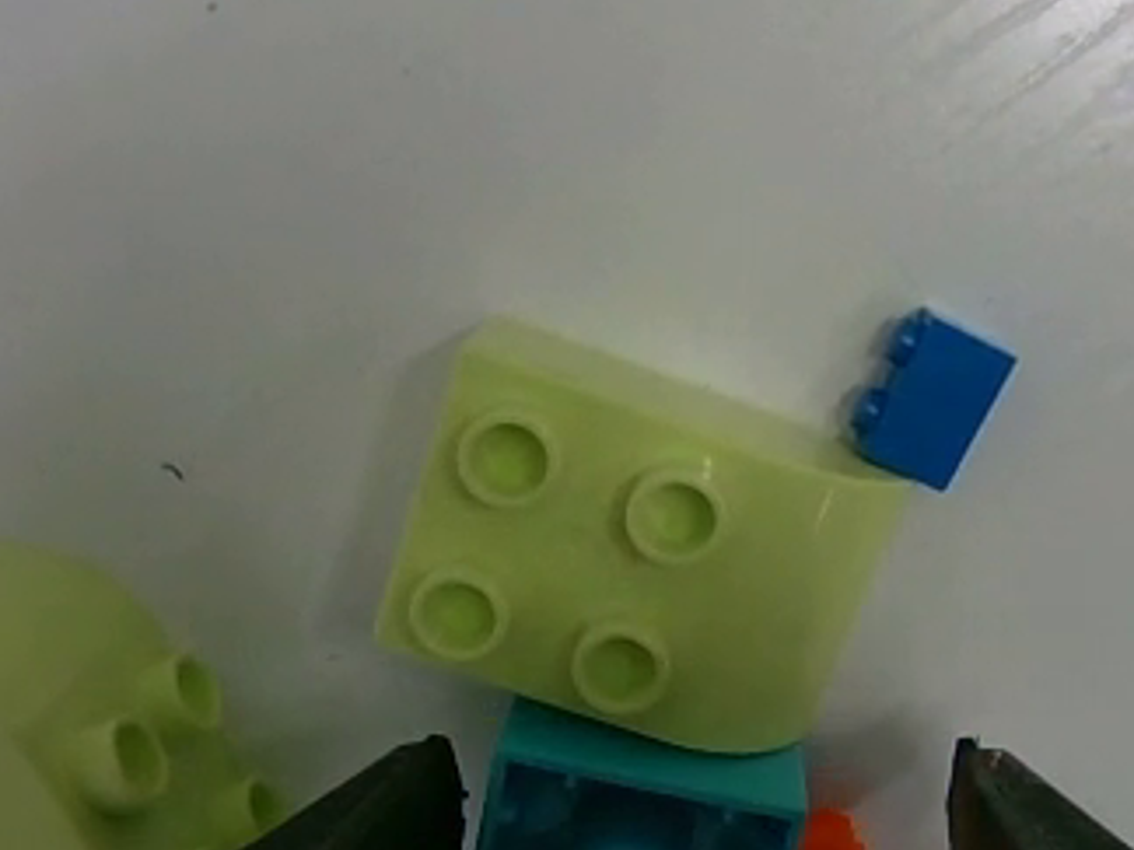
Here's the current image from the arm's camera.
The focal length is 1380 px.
**Question:** What would you say the width of the yellow-green brick at 635,550 is (m)? Leave out the unit.
**Answer:** 0.045

